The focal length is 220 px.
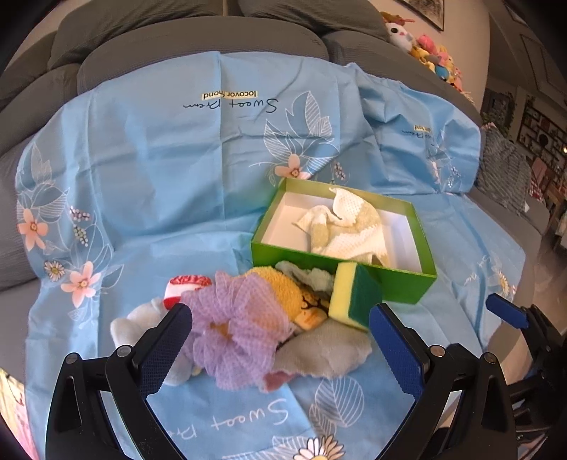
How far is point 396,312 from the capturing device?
0.29 metres

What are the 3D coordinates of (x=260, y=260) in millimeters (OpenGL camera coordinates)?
(-30, -27, -311)

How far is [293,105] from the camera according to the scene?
0.36m

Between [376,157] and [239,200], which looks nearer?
[239,200]

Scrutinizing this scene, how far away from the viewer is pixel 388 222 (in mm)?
435

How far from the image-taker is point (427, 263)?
0.28 metres

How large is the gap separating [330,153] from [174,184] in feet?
1.02

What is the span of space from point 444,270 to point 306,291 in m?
0.33

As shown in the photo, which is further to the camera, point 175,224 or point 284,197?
point 284,197

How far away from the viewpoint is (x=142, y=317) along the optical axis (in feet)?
0.62

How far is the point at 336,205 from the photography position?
1.319 feet

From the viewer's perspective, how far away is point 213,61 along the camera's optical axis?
11.82 inches

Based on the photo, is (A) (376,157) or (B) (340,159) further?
(A) (376,157)

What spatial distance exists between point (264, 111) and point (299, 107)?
0.07m

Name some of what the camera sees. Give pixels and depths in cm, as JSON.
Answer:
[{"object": "light blue printed sheet", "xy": [152, 170], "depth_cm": 32.8}]

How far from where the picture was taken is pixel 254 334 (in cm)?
18.6

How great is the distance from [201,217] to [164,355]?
35.9 centimetres

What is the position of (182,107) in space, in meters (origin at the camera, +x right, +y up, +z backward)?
(-0.173, 0.236, -0.301)
